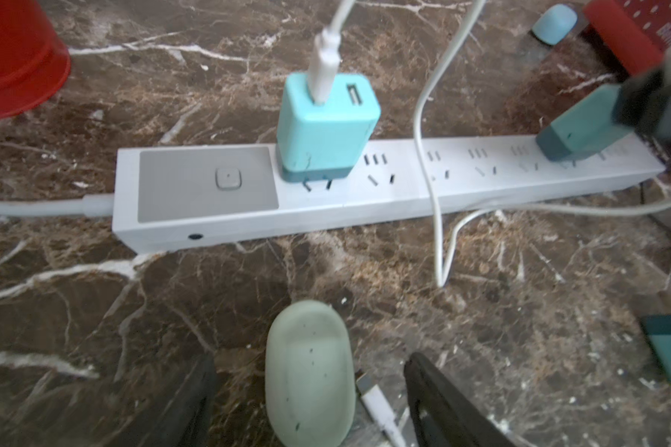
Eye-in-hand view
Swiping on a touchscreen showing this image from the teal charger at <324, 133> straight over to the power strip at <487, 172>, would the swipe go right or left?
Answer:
Right.
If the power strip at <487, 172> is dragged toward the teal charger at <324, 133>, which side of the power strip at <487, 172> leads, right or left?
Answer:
Left.
